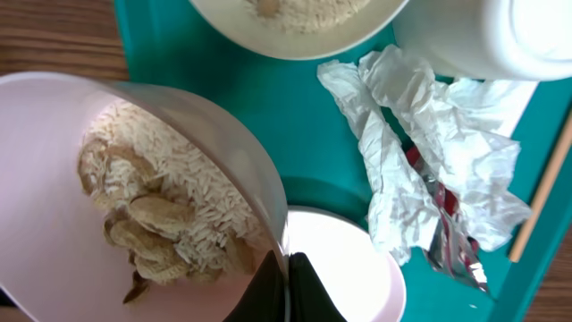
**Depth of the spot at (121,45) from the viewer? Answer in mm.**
194

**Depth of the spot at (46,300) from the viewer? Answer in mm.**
117

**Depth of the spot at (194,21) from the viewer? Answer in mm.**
181

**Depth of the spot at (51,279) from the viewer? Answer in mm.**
120

